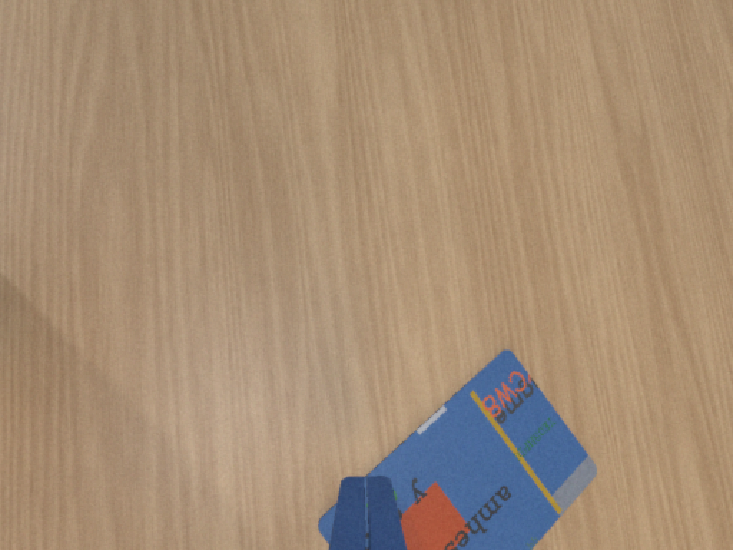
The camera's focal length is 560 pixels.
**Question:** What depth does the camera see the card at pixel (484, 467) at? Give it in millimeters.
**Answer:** 183 millimeters

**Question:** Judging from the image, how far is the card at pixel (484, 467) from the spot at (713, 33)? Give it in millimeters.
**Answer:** 228 millimeters

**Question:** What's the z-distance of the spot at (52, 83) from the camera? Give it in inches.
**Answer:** 6.7 inches

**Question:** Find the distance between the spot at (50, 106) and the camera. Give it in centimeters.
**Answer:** 16.8 centimeters

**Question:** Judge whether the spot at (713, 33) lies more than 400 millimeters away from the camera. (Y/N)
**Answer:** N

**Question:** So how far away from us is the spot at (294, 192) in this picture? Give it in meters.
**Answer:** 0.185 meters

